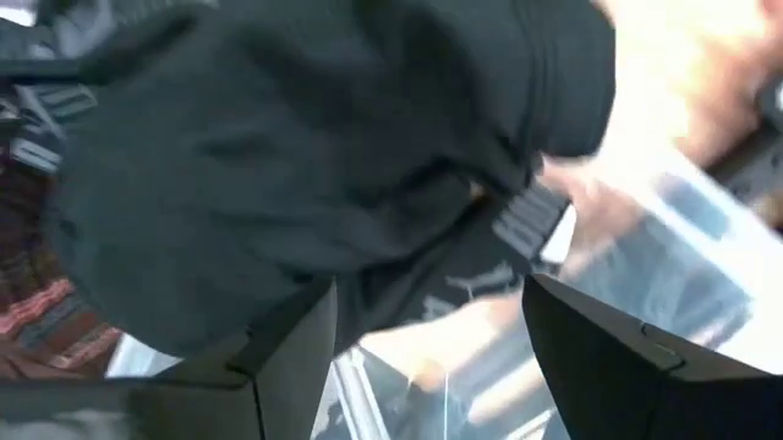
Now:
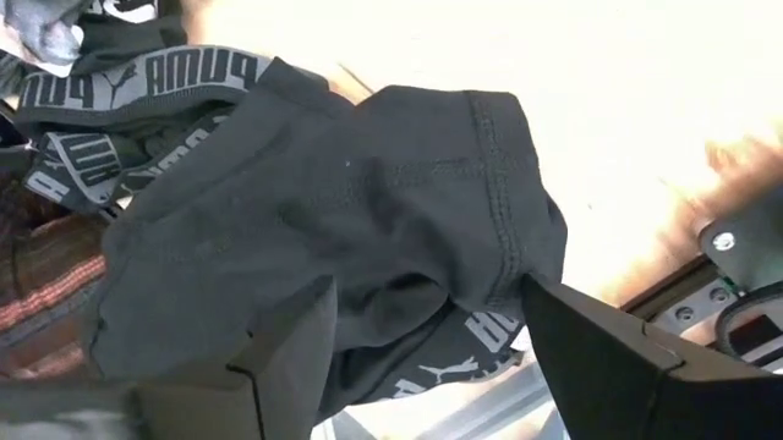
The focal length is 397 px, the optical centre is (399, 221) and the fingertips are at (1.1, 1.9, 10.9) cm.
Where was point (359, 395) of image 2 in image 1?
[384, 318]
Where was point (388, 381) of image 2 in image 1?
[414, 300]
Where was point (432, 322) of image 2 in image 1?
[453, 225]
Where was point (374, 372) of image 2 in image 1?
[399, 289]
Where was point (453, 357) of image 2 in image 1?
[483, 265]
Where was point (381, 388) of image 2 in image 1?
[407, 308]
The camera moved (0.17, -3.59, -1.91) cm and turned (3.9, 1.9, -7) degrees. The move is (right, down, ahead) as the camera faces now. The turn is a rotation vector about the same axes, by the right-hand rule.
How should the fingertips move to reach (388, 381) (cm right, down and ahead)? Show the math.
Same point in image 1: (414, 300)
Lens distortion: small
Corrected for the turn = (414, 300) rotated by (-3.9, -1.9, 7) degrees = (389, 329)
Parallax in y = 329 - 381 = -52 px
Pixels from centre = 329 - 221 = 108 px
Depth = (focal length · move down - pixels from centre · move ahead) / parallax = (397 · (-3.59) - 108 · (-1.91)) / (-52) = (-1425.23 - (-206.28)) / (-52) = -1218.95 / (-52) = 23.4 cm
Right of the camera = (x - centre x) · depth / focal length = (388 - 399) · 23.4 / 397 = -0.6 cm
Down from the camera = (y - centre y) · depth / focal length = (381 - 221) · 23.4 / 397 = 9.4 cm
Offset = (right, down, depth) - fingertips = (-0.6, 9.4, 23.4) - (1.1, 1.9, 10.9) = (-1.7, 7.5, 12.5) cm
Would closing now pinch that exact spot? no
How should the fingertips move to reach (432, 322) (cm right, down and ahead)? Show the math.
Same point in image 1: (453, 225)
Lens distortion: small
Corrected for the turn = (453, 225) rotated by (-3.9, -1.9, 7) degrees = (437, 258)
Parallax in y = 258 - 322 = -64 px
Pixels from centre = 258 - 221 = 37 px
Depth = (focal length · move down - pixels from centre · move ahead) / parallax = (397 · (-3.59) - 37 · (-1.91)) / (-64) = (-1425.23 - (-70.67)) / (-64) = -1354.56 / (-64) = 21.2 cm
Right of the camera = (x - centre x) · depth / focal length = (432 - 399) · 21.2 / 397 = 1.8 cm
Down from the camera = (y - centre y) · depth / focal length = (322 - 221) · 21.2 / 397 = 5.4 cm
Offset = (right, down, depth) - fingertips = (1.8, 5.4, 21.2) - (1.1, 1.9, 10.9) = (0.7, 3.5, 10.3) cm
Would closing now pinch that exact spot? no
